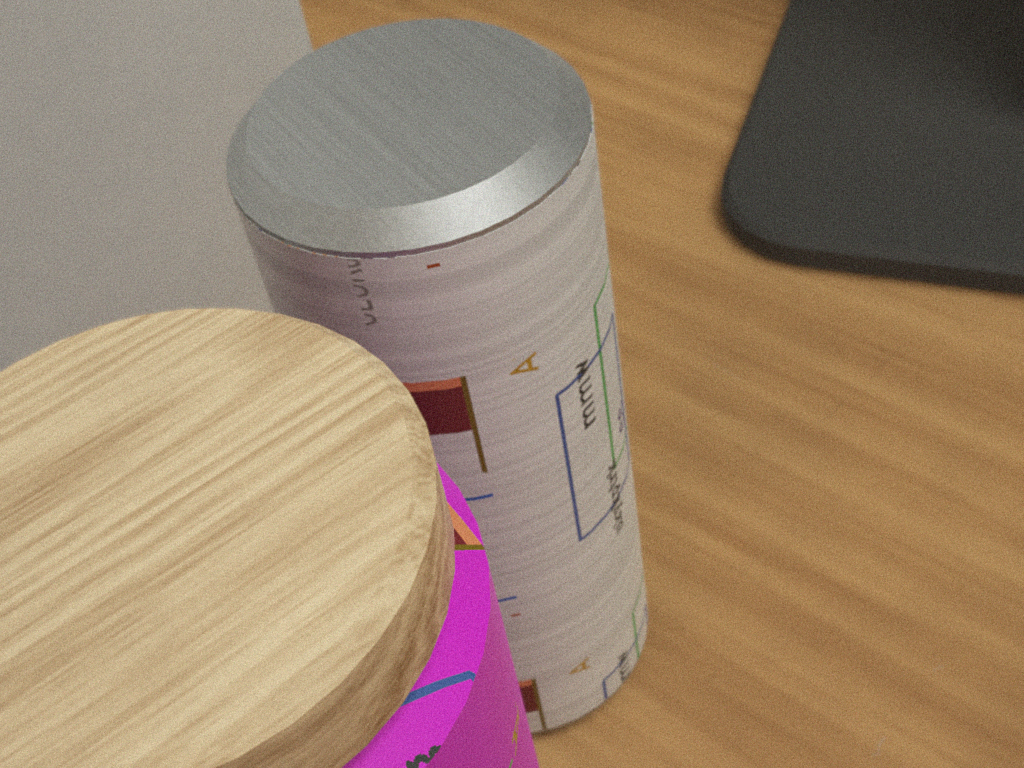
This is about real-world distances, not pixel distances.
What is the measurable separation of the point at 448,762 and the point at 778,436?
193mm

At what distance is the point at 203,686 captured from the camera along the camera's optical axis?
0.118 m

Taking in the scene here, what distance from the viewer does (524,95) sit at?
0.189 metres

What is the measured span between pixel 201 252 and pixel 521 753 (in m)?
0.196

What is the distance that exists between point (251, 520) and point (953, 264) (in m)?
0.248

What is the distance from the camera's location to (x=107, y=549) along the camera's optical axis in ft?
0.426

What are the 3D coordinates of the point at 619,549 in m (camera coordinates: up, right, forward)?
(-0.030, 0.019, 0.245)

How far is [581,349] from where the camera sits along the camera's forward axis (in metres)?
0.204

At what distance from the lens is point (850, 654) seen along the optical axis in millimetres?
274

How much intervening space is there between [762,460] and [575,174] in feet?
0.467

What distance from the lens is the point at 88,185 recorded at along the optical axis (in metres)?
0.298

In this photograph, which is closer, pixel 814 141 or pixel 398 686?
pixel 398 686

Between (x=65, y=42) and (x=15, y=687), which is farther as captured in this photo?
(x=65, y=42)

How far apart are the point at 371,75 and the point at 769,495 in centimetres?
14.9

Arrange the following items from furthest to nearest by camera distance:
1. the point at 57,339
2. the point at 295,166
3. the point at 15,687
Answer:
the point at 57,339 → the point at 295,166 → the point at 15,687

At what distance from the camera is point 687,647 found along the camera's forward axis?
28.0 centimetres

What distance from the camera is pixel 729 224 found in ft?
1.187

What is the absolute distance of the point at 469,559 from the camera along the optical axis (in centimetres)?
14.6

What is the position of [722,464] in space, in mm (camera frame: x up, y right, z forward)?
(-18, 48, 312)

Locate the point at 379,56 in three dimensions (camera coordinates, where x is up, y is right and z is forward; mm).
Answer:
(48, -20, 201)

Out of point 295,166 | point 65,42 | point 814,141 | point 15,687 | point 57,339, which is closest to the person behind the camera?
point 15,687

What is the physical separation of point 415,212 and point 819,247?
0.192 metres

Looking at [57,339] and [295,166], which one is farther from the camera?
[57,339]
